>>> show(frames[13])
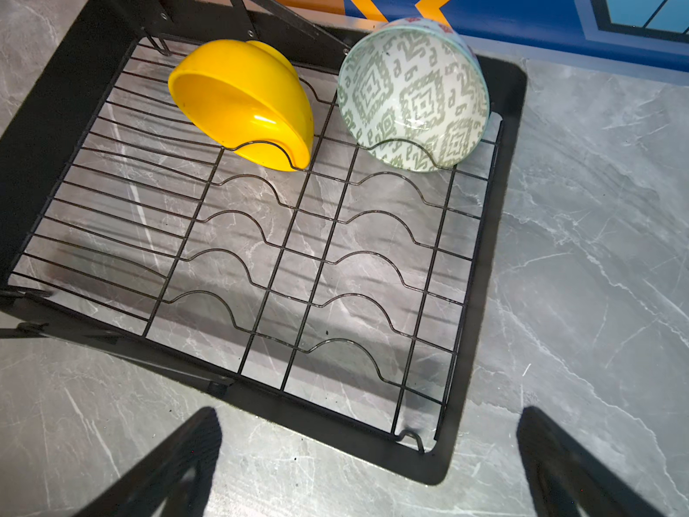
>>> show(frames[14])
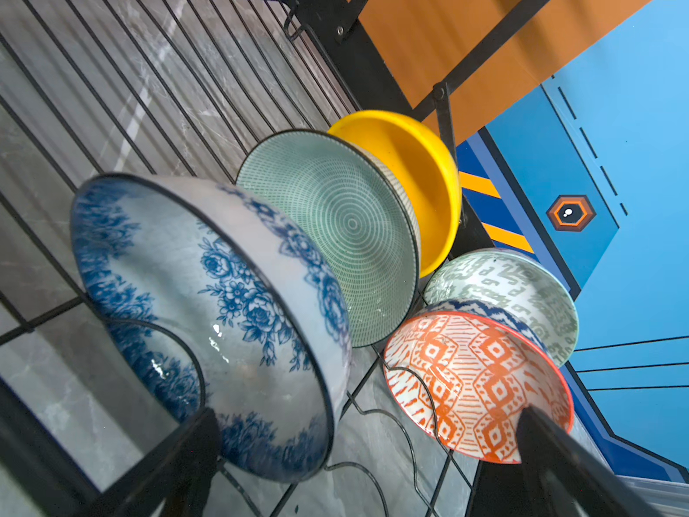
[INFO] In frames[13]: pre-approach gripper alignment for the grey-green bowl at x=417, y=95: 44mm to the right, 87mm up.
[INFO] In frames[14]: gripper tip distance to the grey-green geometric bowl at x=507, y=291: 224mm.
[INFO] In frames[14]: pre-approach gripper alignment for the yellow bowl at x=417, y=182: 31mm to the right, 40mm up.
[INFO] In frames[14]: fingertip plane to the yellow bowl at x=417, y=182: 131mm.
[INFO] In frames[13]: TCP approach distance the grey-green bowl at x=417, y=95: 236mm.
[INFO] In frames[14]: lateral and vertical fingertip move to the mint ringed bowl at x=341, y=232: 19mm to the left, 11mm up.
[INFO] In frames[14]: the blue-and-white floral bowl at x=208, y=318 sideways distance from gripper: 84mm to the left.
